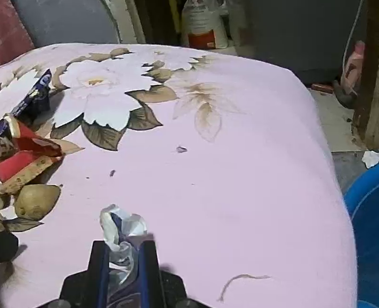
How far back from the lens is the crumpled silvery wrapper at pixel x=121, y=228 in cm?
approximately 12.7 cm
need distance the crumpled silvery wrapper at pixel x=121, y=228 to the surface at x=70, y=259
Report lengths in cm.
approximately 4.3 cm
What's the camera depth reading for the surface at x=133, y=107 in cm?
approximately 22.0 cm
Estimate the camera's range to the surface at x=194, y=43. Report lengths in cm.
approximately 150.9 cm
How far back from the lens is the surface at x=0, y=49 in cm?
approximately 46.1 cm
Quick one: depth of the surface at x=278, y=118 in cm?
approximately 21.1 cm
what depth is the surface at x=0, y=286 at
Report lengths in cm.
approximately 12.6 cm
Is distance camera to the surface at x=70, y=259 smaller than 30 cm? (Y/N)
Y
